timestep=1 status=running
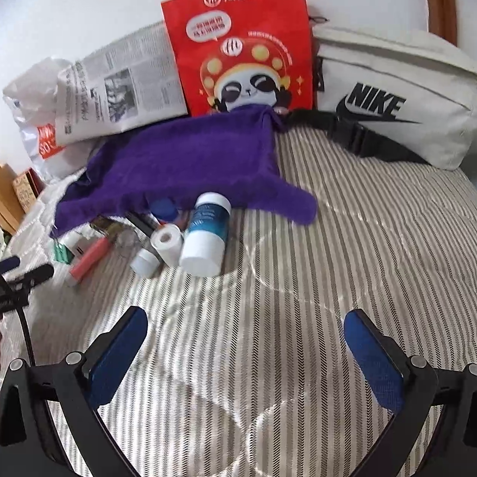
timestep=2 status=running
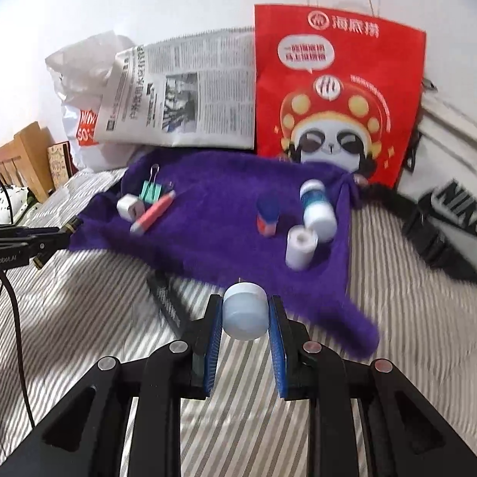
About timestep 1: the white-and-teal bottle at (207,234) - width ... 38 mm
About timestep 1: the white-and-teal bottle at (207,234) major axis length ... 82 mm
